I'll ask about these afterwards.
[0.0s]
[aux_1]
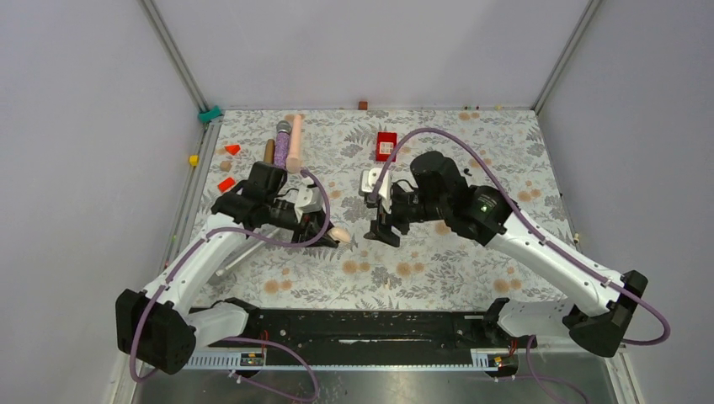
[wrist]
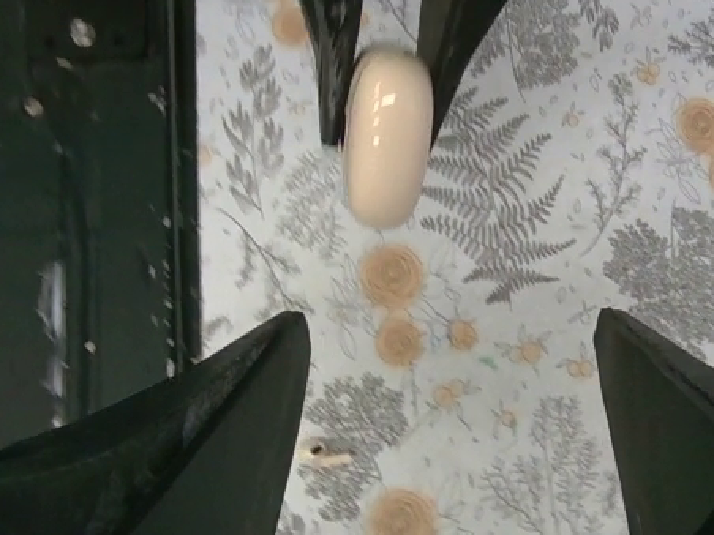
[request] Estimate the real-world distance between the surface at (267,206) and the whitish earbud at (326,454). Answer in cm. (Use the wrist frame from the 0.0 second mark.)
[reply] From the surface at (267,206) to the whitish earbud at (326,454) it is 15.4 cm.
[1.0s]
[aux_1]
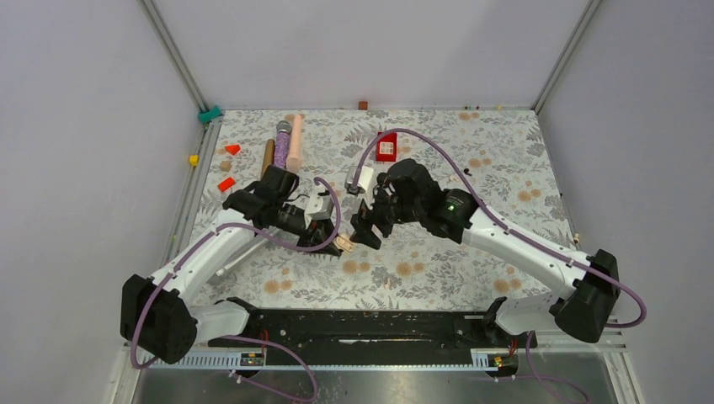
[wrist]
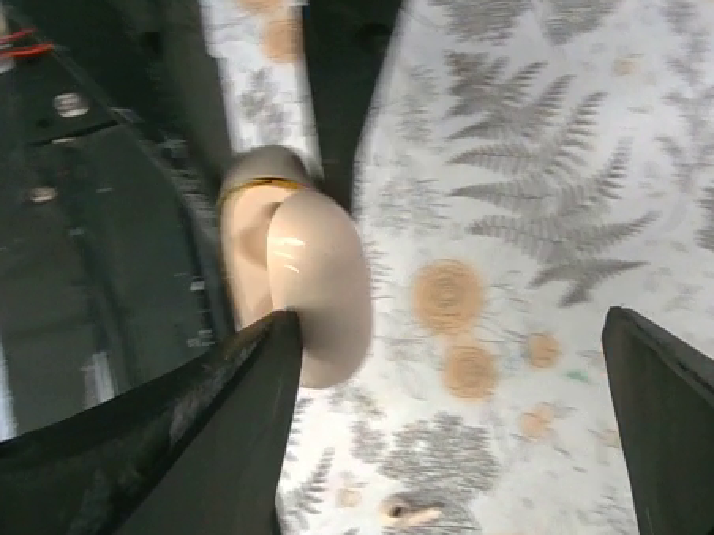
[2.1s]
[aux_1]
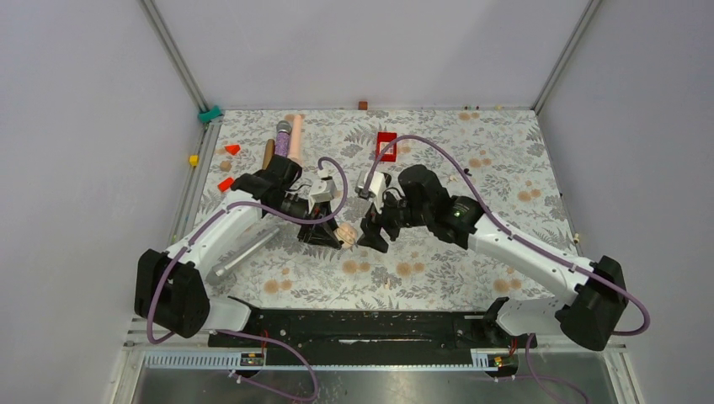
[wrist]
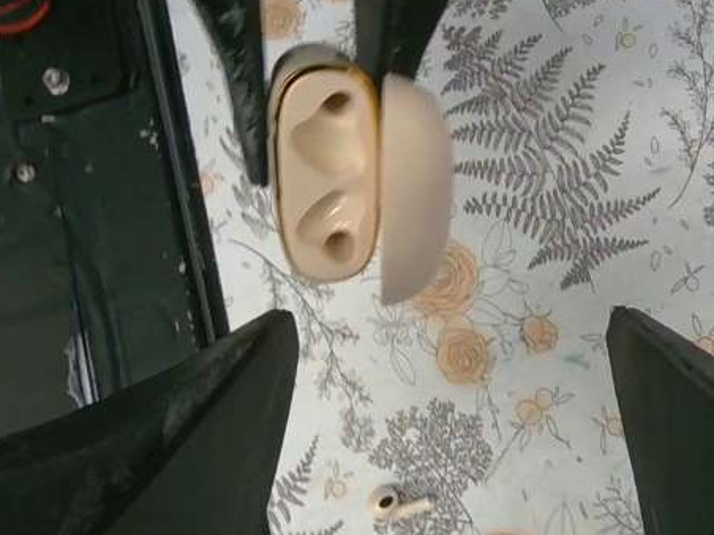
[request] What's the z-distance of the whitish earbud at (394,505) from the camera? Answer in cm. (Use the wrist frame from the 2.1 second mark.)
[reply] Measured from the camera, the whitish earbud at (394,505) is 33.4 cm away.
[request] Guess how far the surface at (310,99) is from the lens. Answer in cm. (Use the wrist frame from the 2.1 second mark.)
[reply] The distance between the camera and the surface at (310,99) comes out to 14.2 cm.
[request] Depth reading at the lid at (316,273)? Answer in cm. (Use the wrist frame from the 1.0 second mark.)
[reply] The camera sees the lid at (316,273) at a depth of 14.9 cm.
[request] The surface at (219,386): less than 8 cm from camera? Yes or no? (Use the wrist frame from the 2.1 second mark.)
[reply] no
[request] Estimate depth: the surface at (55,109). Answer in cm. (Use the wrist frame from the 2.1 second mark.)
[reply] The camera depth at the surface at (55,109) is 40.3 cm.
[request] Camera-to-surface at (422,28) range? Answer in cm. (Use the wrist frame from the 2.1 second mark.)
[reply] The image puts the surface at (422,28) at a depth of 14.0 cm.
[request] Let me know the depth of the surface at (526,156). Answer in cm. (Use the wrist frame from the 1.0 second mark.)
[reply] Measured from the camera, the surface at (526,156) is 36.2 cm away.
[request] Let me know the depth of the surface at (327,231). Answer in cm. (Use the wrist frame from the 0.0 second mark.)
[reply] The surface at (327,231) is at a depth of 42.9 cm.
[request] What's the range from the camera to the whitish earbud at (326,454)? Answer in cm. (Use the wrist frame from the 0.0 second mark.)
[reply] The distance from the camera to the whitish earbud at (326,454) is 41.0 cm.
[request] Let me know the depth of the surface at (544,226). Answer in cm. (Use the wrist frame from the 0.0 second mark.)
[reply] Relative to the camera, the surface at (544,226) sits at a depth of 42.8 cm.
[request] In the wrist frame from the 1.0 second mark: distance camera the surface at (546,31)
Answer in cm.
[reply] The surface at (546,31) has a depth from the camera of 36.6 cm.
